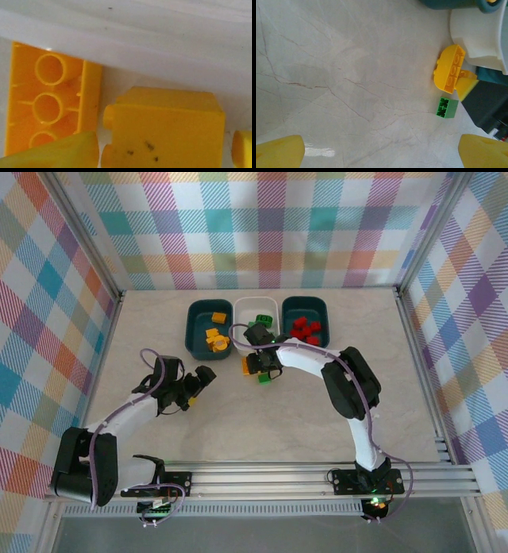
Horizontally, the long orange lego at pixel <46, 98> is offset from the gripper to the left.
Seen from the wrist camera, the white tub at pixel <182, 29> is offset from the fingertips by 8 millimetres right.
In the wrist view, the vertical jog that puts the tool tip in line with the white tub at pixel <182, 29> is 35 millimetres up.
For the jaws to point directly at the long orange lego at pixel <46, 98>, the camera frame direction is up.
